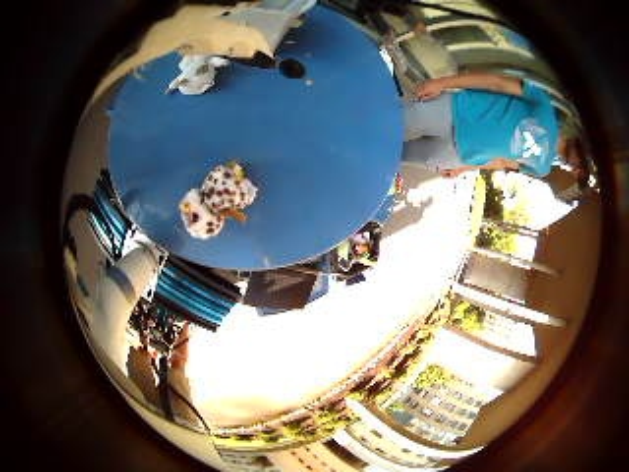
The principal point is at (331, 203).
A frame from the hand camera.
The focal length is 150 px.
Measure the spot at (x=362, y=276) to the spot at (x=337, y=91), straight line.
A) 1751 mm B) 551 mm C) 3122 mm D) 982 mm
A

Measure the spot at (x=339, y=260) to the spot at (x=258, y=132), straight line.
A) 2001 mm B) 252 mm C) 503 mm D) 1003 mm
D

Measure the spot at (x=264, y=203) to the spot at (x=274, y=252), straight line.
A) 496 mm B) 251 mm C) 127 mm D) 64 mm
C

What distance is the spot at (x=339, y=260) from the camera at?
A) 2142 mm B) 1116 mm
B

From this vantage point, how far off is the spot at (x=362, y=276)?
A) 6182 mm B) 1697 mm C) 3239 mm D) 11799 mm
B

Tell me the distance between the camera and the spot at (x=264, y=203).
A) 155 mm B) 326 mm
B

